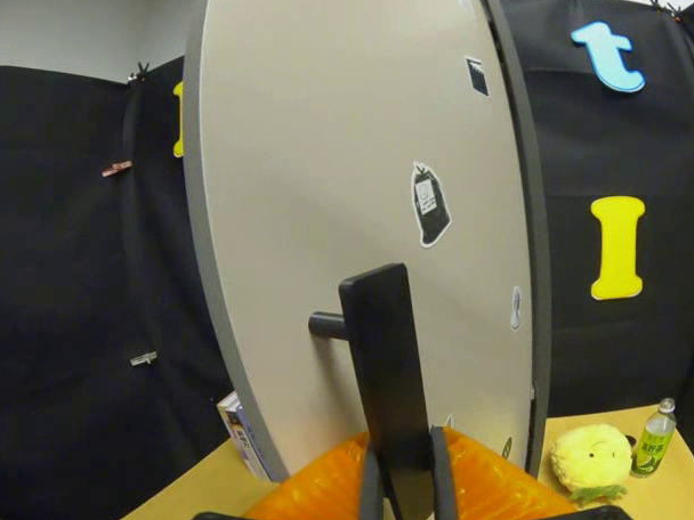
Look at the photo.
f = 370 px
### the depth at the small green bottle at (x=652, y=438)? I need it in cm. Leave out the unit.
41.7

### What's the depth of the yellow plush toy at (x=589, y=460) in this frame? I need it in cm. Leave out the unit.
47.7

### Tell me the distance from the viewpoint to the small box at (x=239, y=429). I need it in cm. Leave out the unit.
63.5

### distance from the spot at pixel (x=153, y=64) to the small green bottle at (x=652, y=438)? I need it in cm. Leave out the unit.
175.6

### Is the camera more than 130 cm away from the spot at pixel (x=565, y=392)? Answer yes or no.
no

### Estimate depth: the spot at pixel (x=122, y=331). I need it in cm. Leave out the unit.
97.0

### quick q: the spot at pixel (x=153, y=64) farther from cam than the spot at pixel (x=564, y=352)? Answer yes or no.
yes

